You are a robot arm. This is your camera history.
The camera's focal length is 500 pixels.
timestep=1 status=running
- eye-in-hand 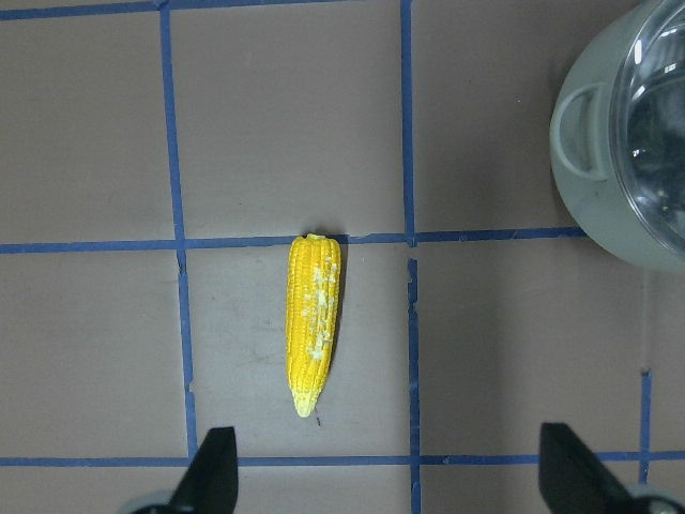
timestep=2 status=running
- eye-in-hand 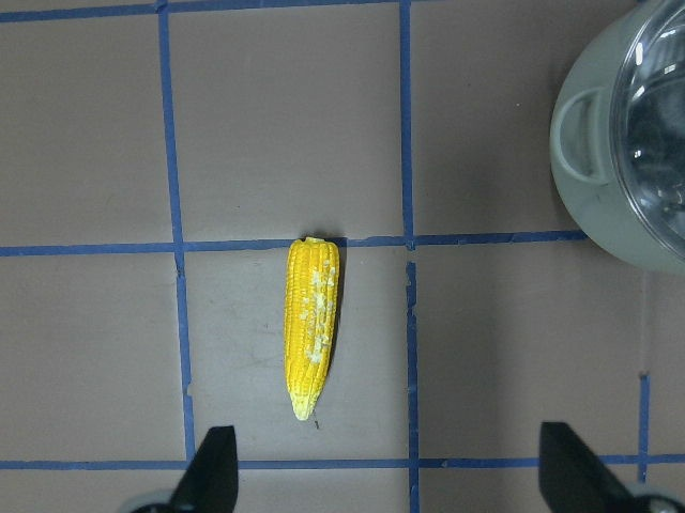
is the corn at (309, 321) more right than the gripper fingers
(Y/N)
N.
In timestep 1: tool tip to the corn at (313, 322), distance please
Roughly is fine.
Approx. 0.31 metres.
